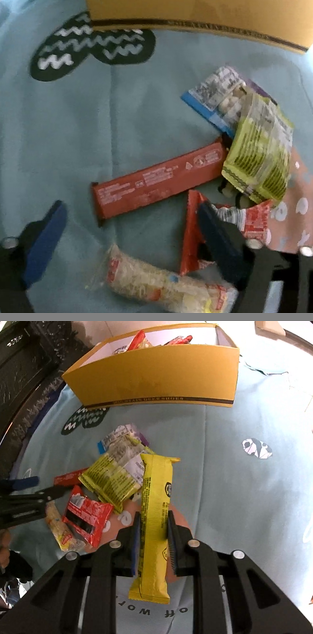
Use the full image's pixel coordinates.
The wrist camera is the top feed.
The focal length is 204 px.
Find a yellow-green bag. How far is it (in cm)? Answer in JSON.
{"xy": [260, 153], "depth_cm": 13.8}
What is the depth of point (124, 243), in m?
0.146
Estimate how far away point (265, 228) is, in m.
0.123
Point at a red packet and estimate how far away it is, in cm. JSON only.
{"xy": [195, 245], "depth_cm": 13.1}
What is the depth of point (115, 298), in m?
0.128
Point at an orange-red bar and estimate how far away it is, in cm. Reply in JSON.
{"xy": [158, 181], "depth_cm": 14.7}
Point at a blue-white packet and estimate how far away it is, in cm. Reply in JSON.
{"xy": [221, 97], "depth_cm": 17.0}
